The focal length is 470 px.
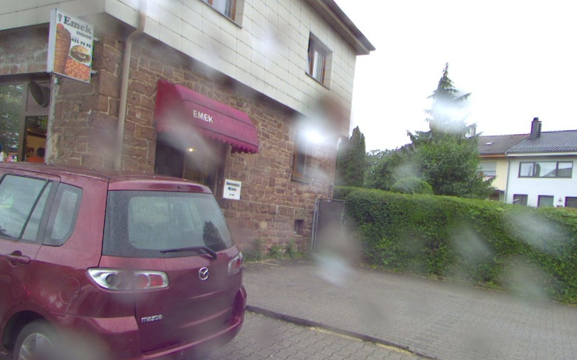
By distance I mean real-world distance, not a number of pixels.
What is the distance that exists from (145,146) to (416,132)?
20771 mm

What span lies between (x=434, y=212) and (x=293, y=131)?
4265 mm

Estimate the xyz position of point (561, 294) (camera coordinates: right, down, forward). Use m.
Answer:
(6.30, 2.53, 10.72)

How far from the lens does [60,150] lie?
7926 mm

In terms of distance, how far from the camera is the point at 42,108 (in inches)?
338

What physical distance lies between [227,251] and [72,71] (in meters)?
5.03

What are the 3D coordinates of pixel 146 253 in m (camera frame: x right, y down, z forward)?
(-0.89, 0.44, 2.96)

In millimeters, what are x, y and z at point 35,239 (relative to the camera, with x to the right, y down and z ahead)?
(-1913, 438, 3572)

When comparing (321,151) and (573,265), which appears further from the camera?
(321,151)

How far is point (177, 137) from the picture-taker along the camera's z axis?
370 inches

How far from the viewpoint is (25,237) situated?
356 cm

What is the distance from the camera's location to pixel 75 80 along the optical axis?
7404 millimetres

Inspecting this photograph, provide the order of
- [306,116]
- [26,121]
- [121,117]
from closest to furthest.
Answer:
[121,117]
[26,121]
[306,116]

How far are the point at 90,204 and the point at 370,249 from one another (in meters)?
10.7

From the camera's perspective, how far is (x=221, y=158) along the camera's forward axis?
1055 centimetres

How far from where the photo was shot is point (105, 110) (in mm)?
7680

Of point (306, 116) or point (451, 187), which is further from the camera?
point (451, 187)

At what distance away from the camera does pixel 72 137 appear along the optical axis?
7802 millimetres

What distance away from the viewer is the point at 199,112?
8.55m

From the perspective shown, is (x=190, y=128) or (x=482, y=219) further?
(x=482, y=219)

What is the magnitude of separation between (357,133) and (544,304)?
30.7 m

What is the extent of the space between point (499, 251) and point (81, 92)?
31.8ft

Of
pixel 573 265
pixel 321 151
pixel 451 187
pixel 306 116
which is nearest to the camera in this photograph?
pixel 573 265
